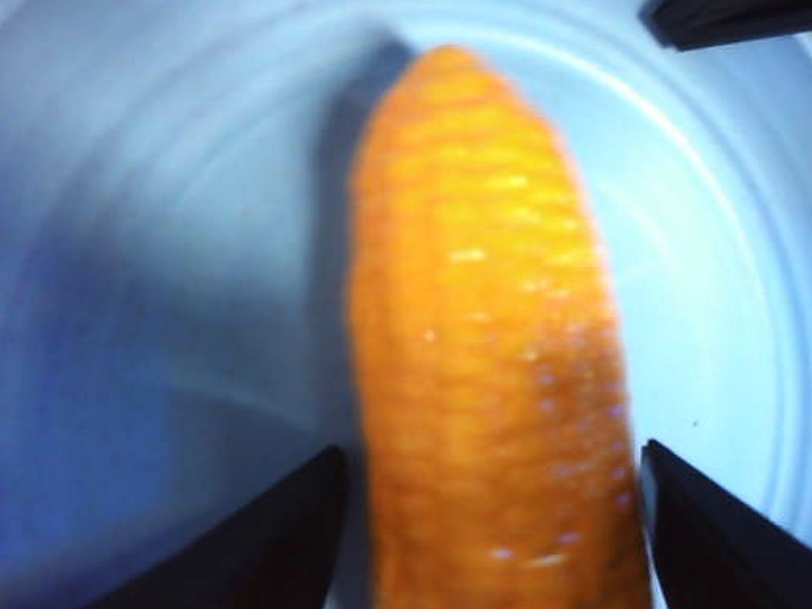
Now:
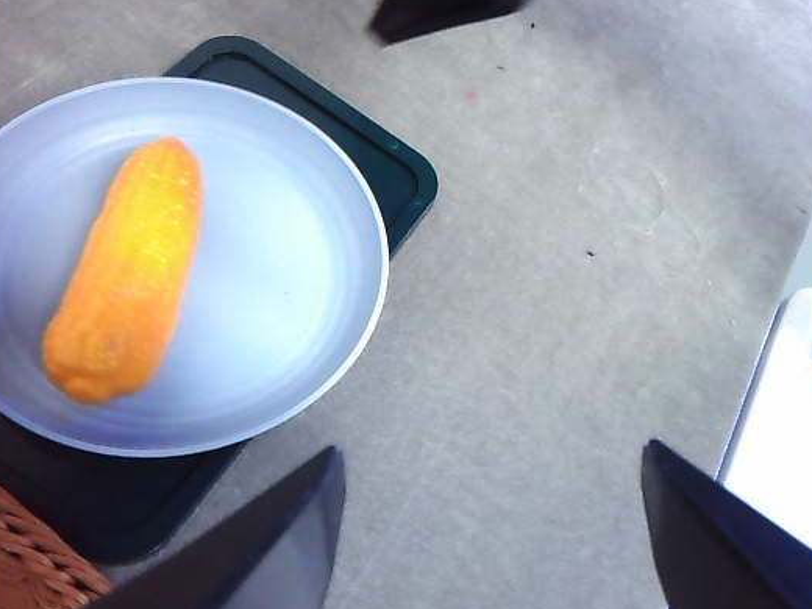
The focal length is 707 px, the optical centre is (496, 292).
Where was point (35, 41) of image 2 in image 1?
out of view
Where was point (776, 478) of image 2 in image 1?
out of view
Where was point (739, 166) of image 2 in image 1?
out of view
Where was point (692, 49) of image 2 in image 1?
out of view
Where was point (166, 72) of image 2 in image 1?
out of view
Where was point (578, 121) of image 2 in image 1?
out of view
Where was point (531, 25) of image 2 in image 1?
out of view
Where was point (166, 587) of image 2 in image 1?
on the gripper
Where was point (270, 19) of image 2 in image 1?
out of view
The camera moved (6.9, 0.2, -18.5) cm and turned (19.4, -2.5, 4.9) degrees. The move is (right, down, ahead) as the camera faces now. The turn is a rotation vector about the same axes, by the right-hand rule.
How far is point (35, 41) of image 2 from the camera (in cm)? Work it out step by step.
Match in image 1: out of view, so can't triangulate
Estimated depth ≈ 40.0 cm
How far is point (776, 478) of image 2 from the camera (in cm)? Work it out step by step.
Match in image 1: out of view, so can't triangulate
Estimated depth ≈ 42.3 cm
